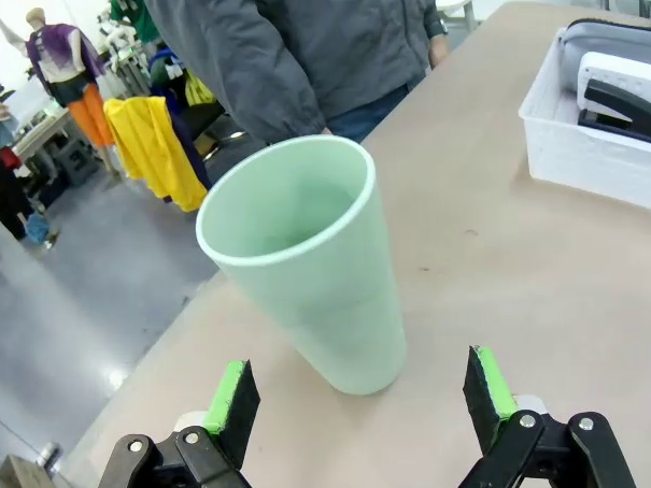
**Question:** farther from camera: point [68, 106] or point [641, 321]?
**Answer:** point [68, 106]

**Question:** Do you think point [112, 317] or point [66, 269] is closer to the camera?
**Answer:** point [112, 317]

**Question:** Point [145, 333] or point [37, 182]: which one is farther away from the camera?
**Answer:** point [37, 182]

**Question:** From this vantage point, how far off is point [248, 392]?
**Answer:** 0.12 meters

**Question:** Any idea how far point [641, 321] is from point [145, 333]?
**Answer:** 1.72 meters

